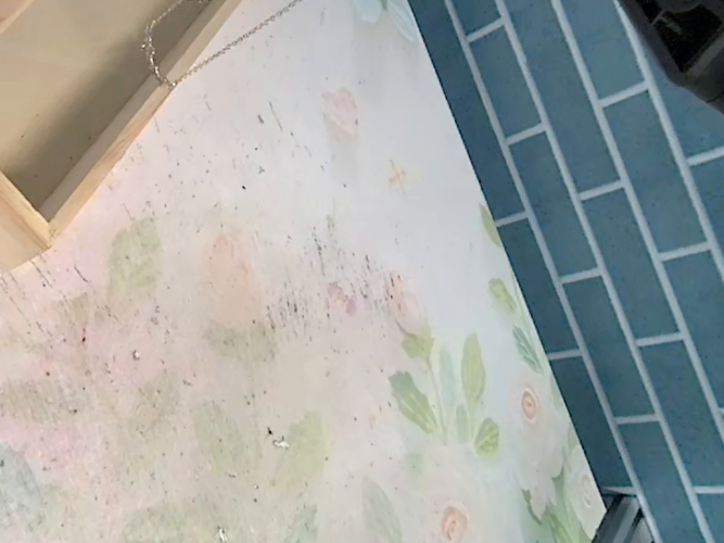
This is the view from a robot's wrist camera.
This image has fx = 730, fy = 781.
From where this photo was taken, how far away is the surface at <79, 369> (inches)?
11.9 in.

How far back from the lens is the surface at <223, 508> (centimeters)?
35.3 cm.

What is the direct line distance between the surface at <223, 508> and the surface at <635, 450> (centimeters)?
47.8 cm.

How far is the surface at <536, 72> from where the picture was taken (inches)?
25.7 in.

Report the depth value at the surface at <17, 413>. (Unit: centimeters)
27.6 cm.

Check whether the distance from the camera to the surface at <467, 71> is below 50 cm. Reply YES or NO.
NO.

